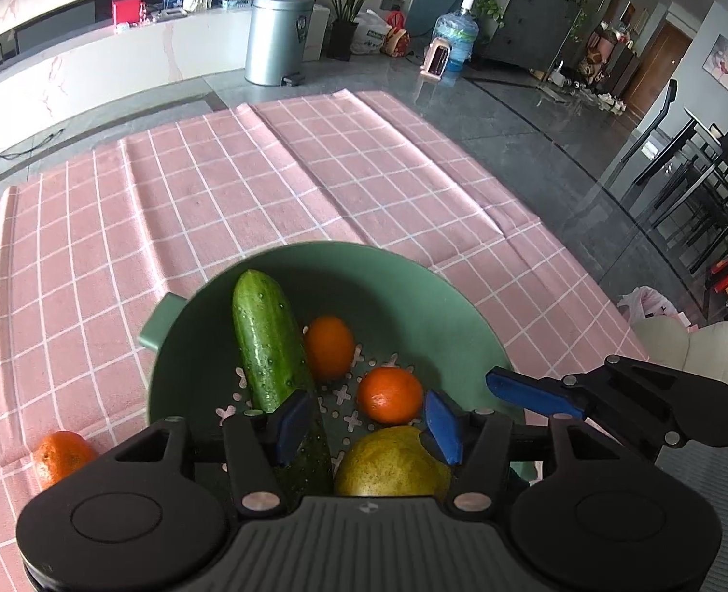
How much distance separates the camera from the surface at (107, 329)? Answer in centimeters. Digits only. 22.5
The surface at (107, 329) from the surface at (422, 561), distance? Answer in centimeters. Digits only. 27.5
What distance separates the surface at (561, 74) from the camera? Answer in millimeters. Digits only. 2826
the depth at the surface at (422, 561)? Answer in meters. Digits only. 0.044
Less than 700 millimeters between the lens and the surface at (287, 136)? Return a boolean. True
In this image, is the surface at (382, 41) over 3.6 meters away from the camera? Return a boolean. False
